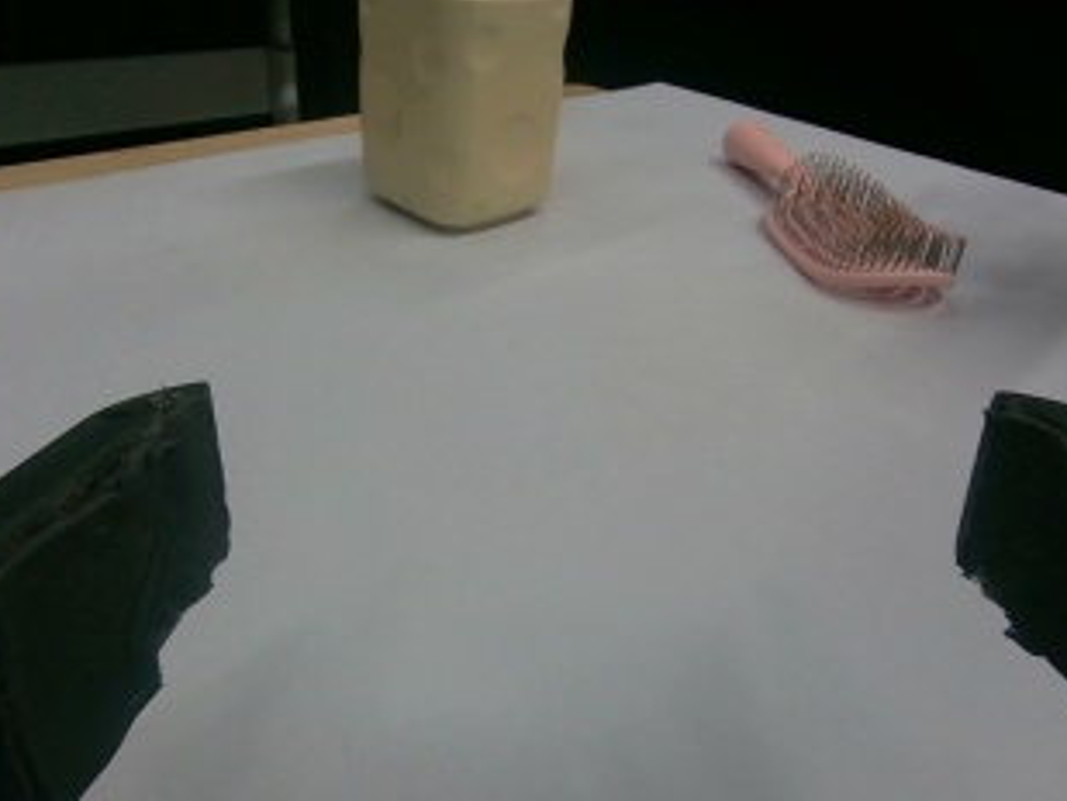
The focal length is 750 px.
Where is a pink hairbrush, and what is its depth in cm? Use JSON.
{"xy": [847, 236], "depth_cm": 38.5}
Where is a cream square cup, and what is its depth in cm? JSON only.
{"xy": [464, 32], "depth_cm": 32.2}
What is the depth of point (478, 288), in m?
0.333
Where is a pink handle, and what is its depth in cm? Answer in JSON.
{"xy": [757, 153], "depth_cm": 48.1}
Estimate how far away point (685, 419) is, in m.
0.265
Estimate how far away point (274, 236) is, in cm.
35.9
